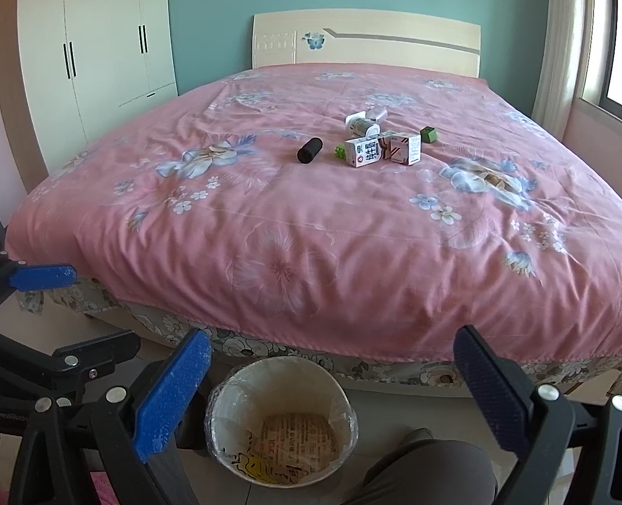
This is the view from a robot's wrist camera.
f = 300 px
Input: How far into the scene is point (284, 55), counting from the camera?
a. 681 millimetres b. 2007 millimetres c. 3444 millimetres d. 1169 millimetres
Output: b.
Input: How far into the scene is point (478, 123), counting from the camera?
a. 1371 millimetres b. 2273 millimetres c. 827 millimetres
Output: c.
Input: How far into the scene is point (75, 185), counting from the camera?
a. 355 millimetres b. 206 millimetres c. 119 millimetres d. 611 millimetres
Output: d.
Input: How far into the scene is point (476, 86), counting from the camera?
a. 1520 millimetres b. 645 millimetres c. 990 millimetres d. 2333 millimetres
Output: a.
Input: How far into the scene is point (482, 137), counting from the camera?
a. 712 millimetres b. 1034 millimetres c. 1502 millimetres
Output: a.
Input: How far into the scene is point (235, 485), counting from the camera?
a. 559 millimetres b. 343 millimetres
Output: a.
